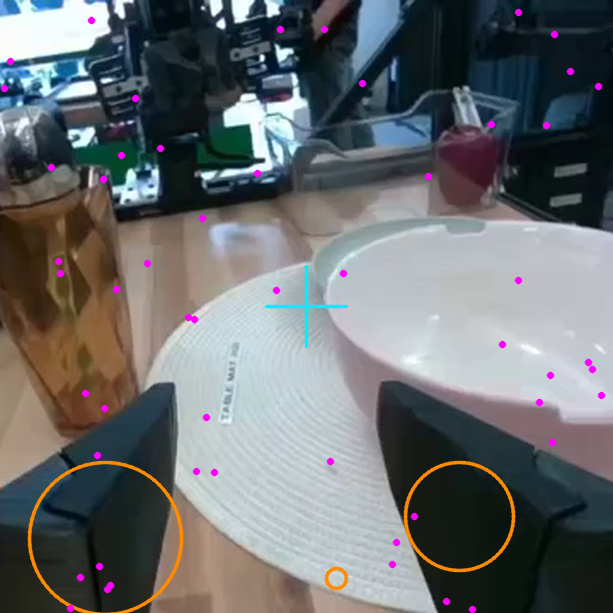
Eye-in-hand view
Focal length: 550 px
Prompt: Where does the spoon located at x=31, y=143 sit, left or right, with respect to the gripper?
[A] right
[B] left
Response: B

